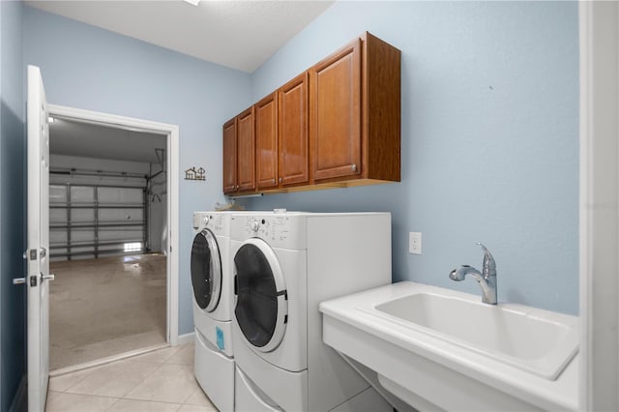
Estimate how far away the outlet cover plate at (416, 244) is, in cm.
165.1
